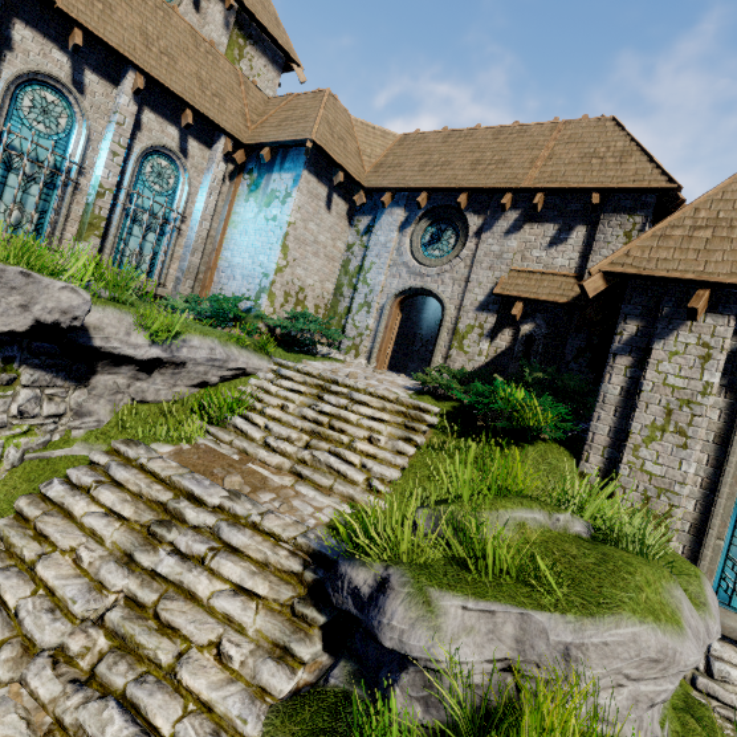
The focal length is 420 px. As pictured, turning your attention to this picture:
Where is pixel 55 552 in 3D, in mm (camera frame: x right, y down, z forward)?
(-4124, 2396, 5480)

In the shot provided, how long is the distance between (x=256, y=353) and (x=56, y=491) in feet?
17.2

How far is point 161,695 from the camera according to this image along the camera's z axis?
4.16 m

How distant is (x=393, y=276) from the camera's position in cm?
1390

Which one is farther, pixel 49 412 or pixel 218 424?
pixel 218 424

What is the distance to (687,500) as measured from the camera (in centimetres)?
726

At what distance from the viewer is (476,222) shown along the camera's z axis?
12.7 m

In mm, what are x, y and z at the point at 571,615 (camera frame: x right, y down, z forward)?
(1633, 1985, 3601)

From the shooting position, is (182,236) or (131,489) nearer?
(131,489)

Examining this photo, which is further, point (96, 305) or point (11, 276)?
point (96, 305)

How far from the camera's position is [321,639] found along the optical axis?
4.82 metres

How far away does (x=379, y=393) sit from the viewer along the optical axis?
9.74m

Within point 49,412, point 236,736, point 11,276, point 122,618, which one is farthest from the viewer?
point 49,412

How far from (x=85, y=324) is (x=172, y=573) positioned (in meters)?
4.59

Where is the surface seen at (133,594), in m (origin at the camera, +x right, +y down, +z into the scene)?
(-2.76, 2.63, 4.94)

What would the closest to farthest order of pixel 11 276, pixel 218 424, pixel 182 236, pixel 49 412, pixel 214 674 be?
pixel 214 674 → pixel 11 276 → pixel 49 412 → pixel 218 424 → pixel 182 236

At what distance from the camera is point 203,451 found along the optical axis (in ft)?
25.2

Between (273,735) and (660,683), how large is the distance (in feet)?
11.0

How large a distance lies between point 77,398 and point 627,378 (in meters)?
9.92

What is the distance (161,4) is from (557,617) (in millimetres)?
17299

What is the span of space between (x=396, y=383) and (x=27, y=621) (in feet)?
28.1

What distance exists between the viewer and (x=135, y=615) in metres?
4.81

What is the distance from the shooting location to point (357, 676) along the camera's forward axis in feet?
14.2
